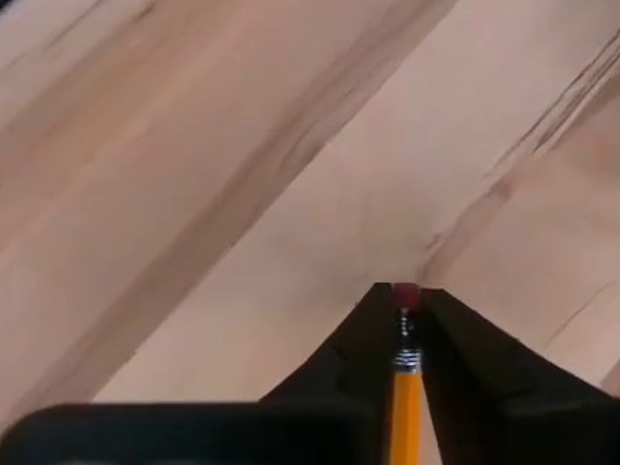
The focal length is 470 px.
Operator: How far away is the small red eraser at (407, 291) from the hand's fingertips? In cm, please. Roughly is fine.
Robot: The distance from the fingertips to the small red eraser at (407, 291) is 1 cm.
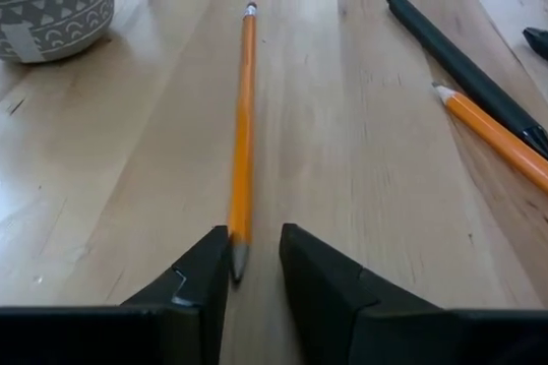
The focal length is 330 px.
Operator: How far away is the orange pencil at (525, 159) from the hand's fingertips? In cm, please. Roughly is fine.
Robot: The distance from the fingertips to the orange pencil at (525, 159) is 9 cm.
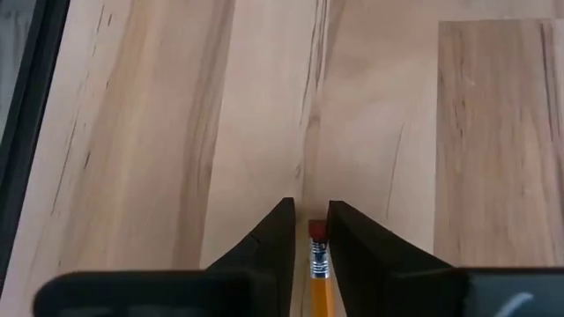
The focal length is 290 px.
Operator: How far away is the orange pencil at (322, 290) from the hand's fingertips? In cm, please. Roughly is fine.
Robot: The distance from the fingertips to the orange pencil at (322, 290) is 3 cm.
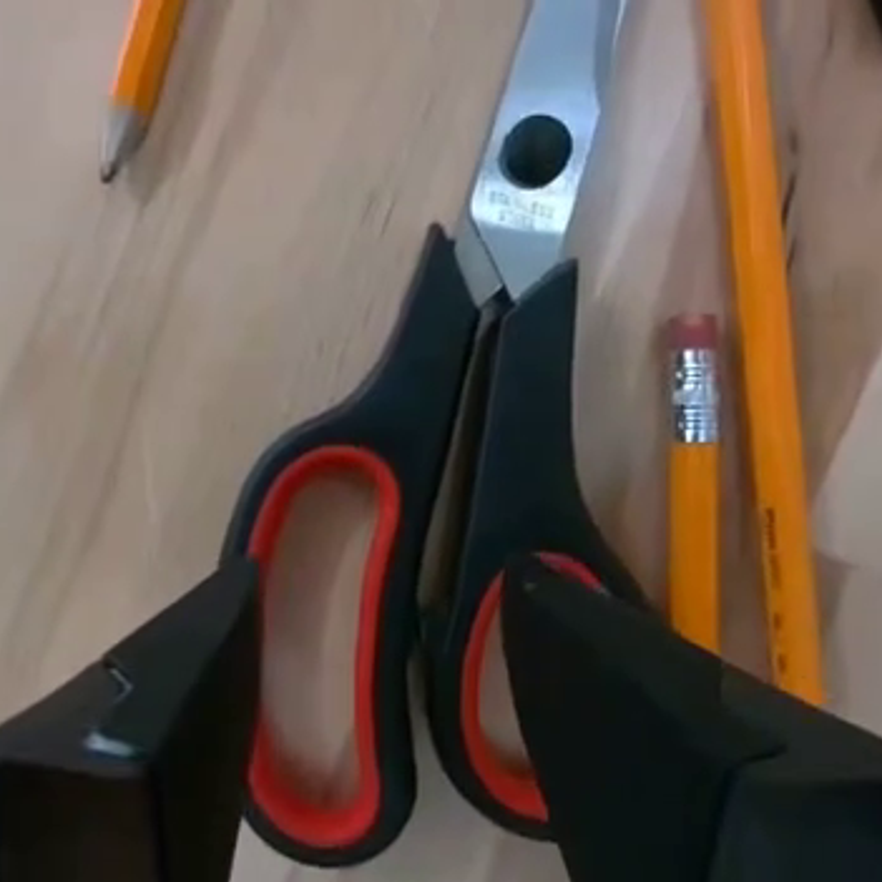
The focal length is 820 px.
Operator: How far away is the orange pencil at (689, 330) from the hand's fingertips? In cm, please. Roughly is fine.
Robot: The distance from the fingertips to the orange pencil at (689, 330) is 7 cm.
